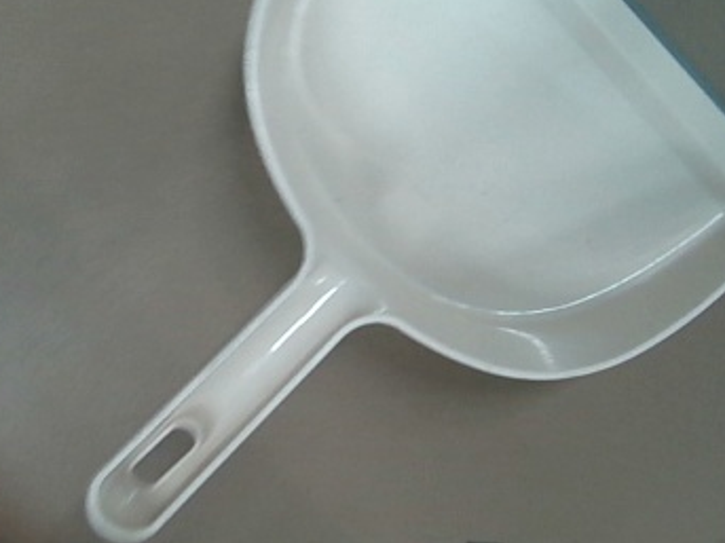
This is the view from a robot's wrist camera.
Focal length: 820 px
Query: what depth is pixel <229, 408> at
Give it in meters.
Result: 0.328 meters
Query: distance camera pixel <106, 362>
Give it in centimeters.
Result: 37.3 centimeters
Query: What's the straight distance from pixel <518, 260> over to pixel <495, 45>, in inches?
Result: 3.7 inches
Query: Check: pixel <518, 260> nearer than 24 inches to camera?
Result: Yes
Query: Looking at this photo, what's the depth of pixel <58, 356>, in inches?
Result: 14.6 inches
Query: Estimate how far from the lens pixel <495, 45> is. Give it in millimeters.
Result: 364 millimeters
